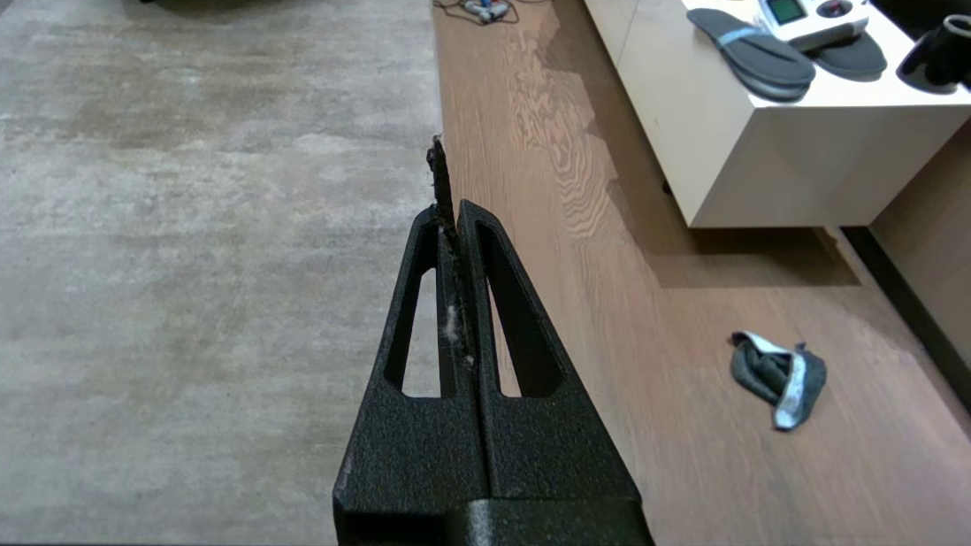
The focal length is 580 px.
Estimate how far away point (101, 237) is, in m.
1.248
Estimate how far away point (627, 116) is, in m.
1.561
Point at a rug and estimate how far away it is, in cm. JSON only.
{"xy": [135, 201], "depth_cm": 132.0}
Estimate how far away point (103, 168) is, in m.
1.389
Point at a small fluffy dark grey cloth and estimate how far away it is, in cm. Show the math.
Position in the image: (776, 372)
Opposite edges: (751, 392), (805, 347)
Span in the image = √((805 - 751)² + (392 - 347)²) = 70 px
Actual span ≈ 12.3 cm
Depth = focal length × actual span / span in the image = 580 × 12.3 / 70 = 101.9 cm
